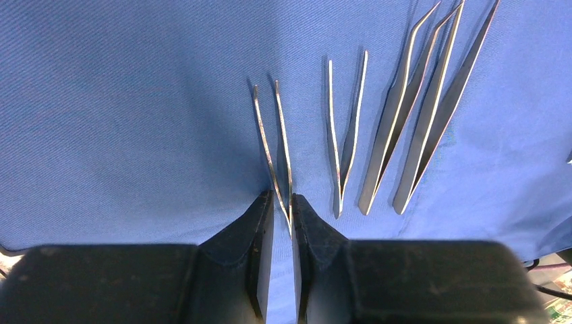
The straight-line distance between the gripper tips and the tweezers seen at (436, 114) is nine centimetres.
